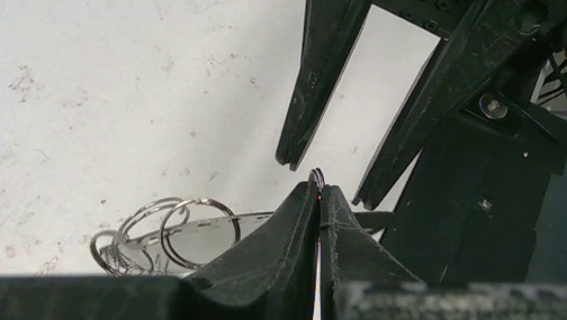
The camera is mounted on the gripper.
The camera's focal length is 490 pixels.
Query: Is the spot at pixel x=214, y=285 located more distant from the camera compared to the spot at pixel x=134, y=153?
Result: nope
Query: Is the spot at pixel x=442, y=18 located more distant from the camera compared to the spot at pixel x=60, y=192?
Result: nope
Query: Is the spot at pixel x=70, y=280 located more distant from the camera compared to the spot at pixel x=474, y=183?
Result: nope
